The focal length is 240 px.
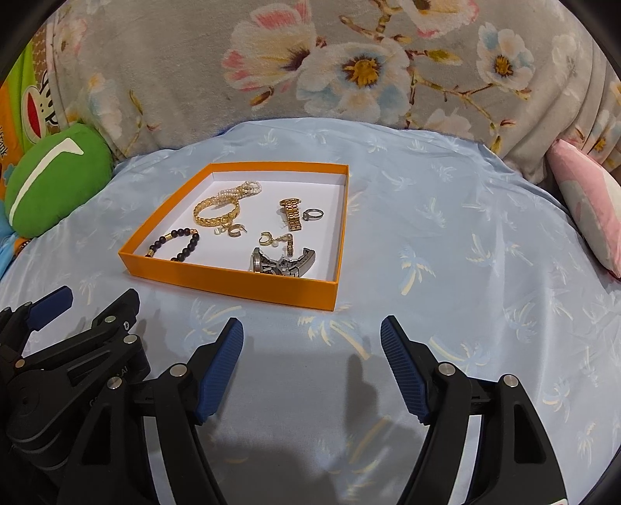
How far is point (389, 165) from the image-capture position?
13.23 inches

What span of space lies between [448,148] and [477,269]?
0.331 m

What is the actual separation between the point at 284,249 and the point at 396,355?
0.506ft

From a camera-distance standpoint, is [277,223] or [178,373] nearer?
[178,373]

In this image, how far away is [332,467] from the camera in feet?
0.305

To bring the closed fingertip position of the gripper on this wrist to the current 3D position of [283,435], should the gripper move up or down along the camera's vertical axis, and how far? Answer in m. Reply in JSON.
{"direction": "down", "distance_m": 0.060}

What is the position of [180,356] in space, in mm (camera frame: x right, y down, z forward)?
(-91, 66, 140)

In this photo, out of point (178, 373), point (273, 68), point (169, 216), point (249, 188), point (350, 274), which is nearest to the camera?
point (178, 373)

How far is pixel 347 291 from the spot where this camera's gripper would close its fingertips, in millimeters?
65

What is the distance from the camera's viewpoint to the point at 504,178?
38.2cm

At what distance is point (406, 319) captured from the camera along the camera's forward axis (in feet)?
0.544

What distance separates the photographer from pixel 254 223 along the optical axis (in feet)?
0.835

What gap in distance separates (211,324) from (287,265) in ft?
0.254

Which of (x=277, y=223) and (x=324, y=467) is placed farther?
(x=277, y=223)

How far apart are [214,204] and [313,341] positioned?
0.728 ft

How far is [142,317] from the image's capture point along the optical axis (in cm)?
16.1

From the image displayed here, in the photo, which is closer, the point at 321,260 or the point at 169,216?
the point at 321,260

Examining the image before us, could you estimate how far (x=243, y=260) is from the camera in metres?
0.213

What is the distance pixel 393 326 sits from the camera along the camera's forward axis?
0.333 ft

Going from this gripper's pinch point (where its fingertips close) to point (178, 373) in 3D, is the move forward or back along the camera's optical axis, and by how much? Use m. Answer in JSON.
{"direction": "back", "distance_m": 0.063}

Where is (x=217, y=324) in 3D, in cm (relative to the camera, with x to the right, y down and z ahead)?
(-6.9, 4.6, 16.2)

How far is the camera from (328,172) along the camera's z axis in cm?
30.7

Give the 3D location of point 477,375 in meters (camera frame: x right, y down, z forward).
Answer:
(0.115, 0.080, 0.124)

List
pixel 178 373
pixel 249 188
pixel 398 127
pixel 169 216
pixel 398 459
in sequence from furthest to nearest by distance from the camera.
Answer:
pixel 398 127 > pixel 249 188 > pixel 169 216 > pixel 398 459 > pixel 178 373

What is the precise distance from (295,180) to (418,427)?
310 millimetres

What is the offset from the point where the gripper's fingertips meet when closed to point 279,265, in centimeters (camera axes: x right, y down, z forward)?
(-2.7, -3.3, 6.5)

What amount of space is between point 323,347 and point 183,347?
0.323ft
